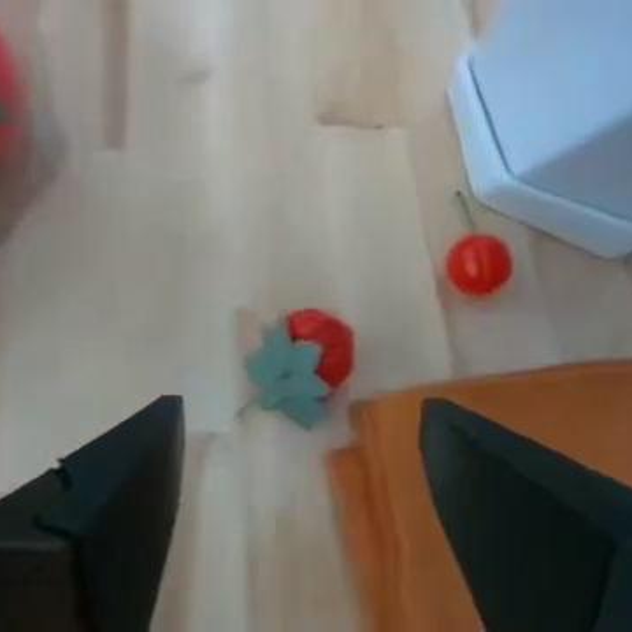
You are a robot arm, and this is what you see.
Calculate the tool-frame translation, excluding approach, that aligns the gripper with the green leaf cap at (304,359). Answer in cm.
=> Right by 0.9 cm; down by 3.0 cm
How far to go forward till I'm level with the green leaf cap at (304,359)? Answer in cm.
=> Around 9.8 cm
